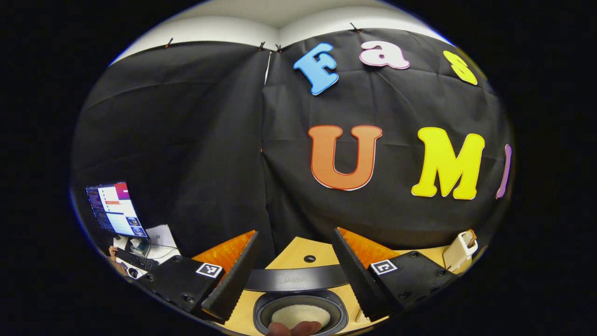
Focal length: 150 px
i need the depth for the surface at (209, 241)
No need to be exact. 662 mm
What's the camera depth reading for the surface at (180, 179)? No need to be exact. 545 mm
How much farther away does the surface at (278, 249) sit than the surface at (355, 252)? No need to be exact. 752 mm
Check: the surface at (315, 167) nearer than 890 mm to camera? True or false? true
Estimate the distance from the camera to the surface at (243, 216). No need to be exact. 756 mm
